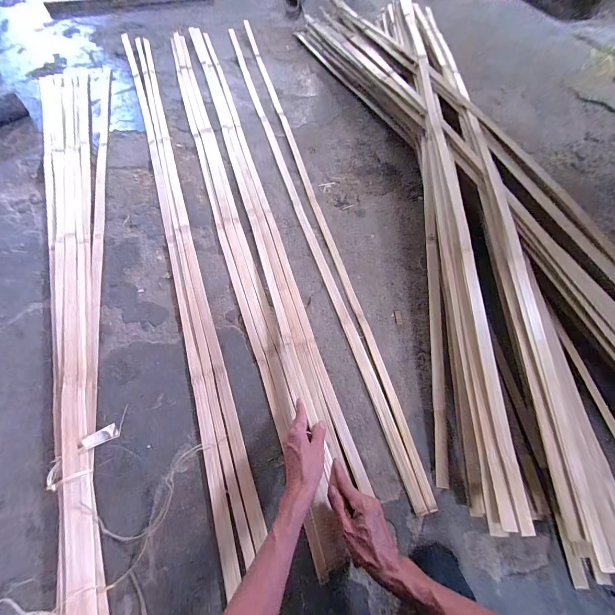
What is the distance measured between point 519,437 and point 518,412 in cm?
4.5

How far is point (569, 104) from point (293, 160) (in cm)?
106.9

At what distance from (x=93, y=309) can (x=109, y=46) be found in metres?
1.378

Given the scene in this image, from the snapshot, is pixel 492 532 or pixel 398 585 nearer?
pixel 398 585

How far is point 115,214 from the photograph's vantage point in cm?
83.6

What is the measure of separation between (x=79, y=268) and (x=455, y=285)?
0.882 m

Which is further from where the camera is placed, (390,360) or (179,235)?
(179,235)

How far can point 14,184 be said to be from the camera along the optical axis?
0.897 metres

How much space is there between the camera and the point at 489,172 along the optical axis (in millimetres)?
720

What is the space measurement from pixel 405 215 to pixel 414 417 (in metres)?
0.545

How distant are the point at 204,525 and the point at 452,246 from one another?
72.6 centimetres

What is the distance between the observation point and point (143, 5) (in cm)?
150.8

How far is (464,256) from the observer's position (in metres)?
0.633

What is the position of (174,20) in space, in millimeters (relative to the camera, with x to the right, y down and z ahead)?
(-636, -1376, 1416)

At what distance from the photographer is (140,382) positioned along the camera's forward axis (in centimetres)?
61.5

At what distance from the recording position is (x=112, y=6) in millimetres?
1505

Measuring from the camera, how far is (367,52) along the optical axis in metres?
1.099

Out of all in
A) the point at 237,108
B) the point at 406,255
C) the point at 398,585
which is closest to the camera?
the point at 398,585

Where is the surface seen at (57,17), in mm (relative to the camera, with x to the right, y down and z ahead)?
(-1218, -1411, 1436)

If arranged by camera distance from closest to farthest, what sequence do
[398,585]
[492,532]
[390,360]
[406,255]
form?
[398,585] < [492,532] < [390,360] < [406,255]

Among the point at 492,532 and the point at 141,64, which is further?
the point at 141,64

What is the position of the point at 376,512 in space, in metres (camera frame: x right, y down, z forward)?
(0.101, 0.300, 0.431)

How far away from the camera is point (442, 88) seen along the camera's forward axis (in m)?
0.892
